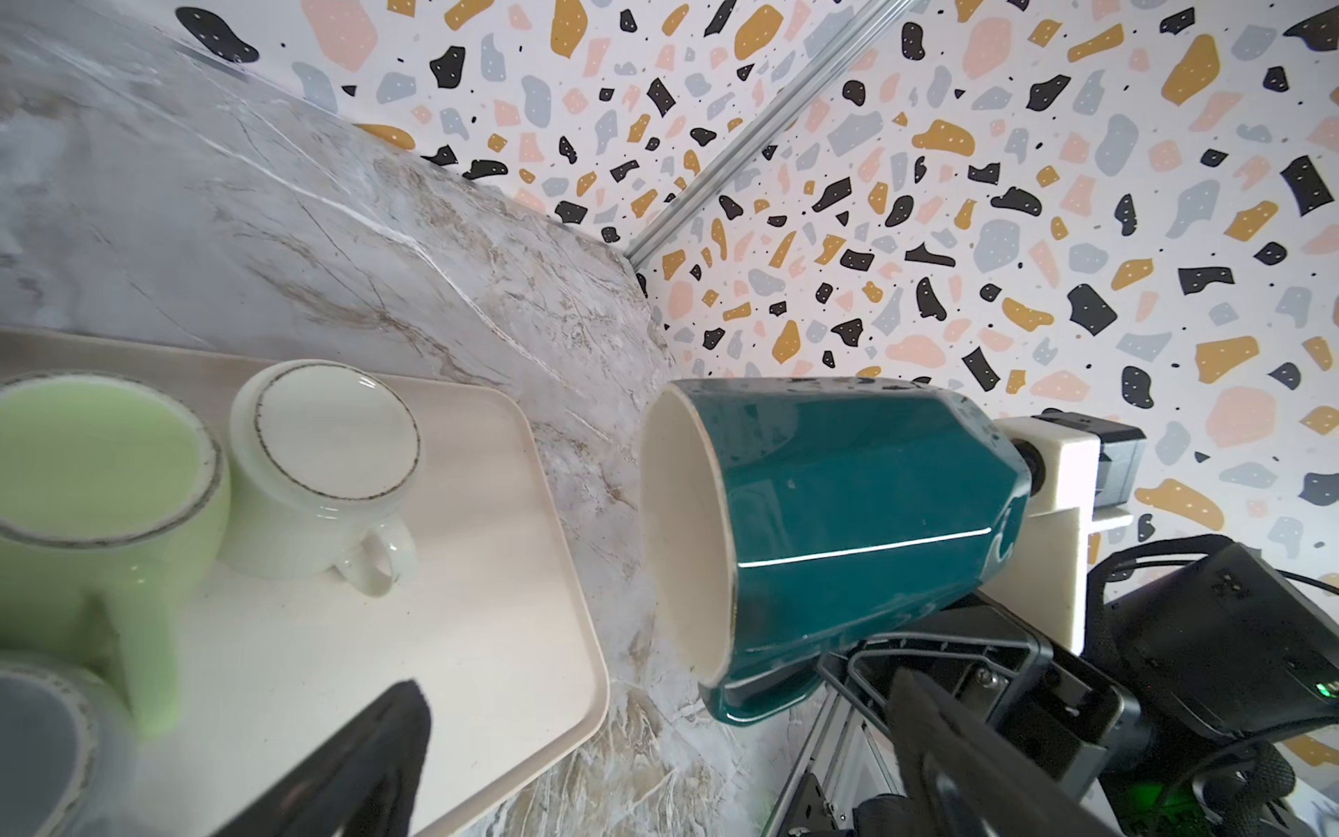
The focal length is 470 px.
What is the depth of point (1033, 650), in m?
0.170
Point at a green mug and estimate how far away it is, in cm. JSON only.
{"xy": [114, 466], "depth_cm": 14.5}
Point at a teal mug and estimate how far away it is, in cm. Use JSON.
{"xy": [834, 498], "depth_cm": 11.1}
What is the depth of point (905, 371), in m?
0.663
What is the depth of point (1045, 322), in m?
0.587
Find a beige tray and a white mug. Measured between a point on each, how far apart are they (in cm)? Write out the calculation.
Beige tray: pixel (290, 649), depth ≈ 23.7 cm
White mug: pixel (323, 431), depth ≈ 21.7 cm
Gap across the image ≈ 10.7 cm
Depth gap = 23.7 − 21.7 = 2.0 cm
Straight-line distance = √(gap across the image² + depth gap²) = √(10.7² + 2.0²) = 10.9 cm
